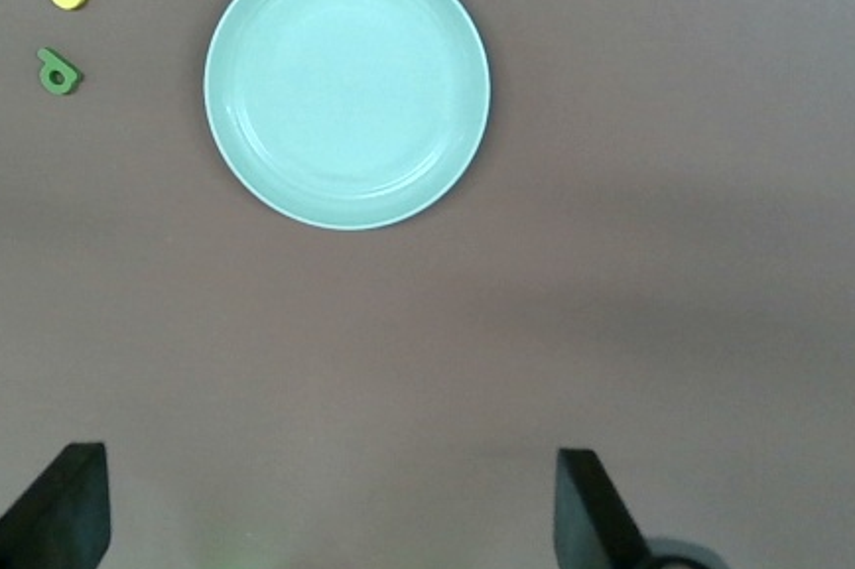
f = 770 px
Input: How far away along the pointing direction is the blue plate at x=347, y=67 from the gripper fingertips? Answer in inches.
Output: 15.7 in
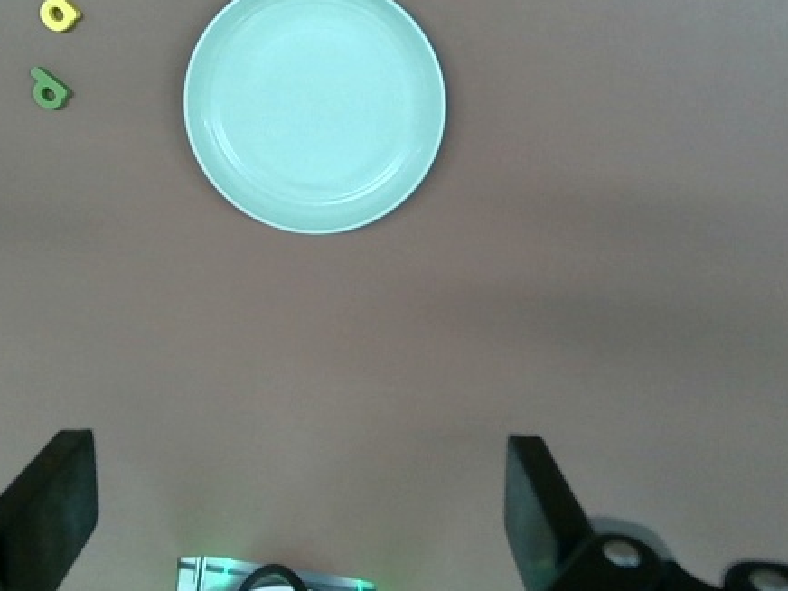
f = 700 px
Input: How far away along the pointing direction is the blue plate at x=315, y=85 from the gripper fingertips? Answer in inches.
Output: 15.7 in
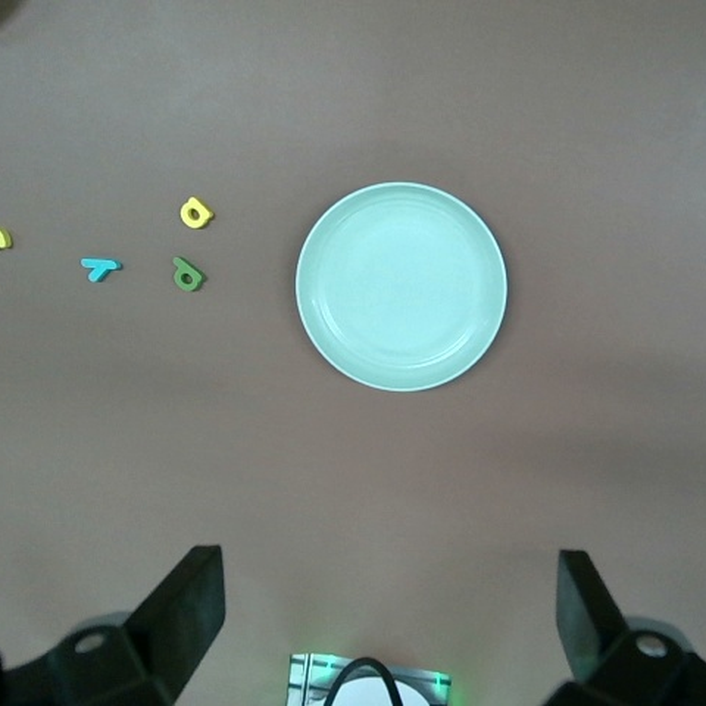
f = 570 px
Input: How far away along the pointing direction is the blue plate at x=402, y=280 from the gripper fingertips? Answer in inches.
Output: 15.9 in
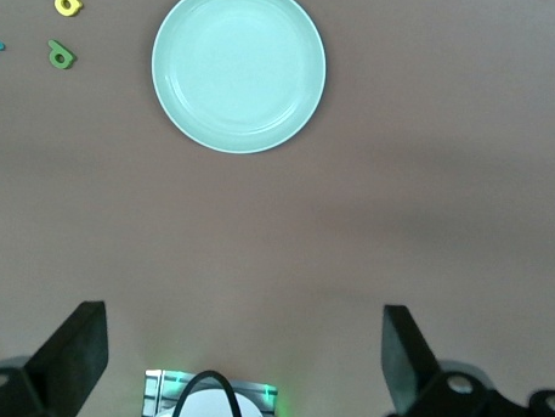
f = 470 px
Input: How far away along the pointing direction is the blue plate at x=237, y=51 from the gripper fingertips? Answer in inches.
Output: 16.0 in
